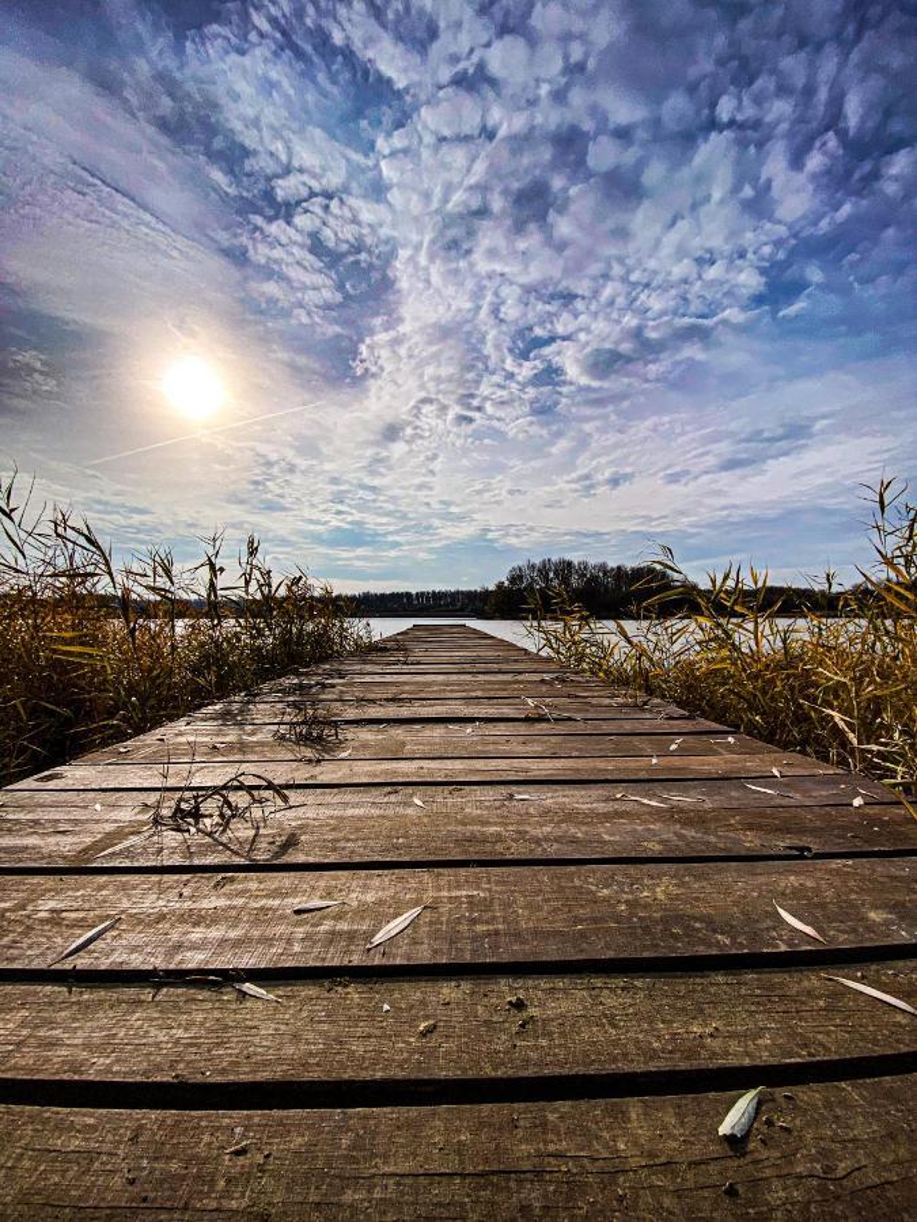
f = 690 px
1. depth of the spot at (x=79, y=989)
660 mm
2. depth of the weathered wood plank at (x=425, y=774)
1210 mm
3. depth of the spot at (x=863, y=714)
1603 mm
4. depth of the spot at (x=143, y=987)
663 mm
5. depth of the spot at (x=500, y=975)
677 mm
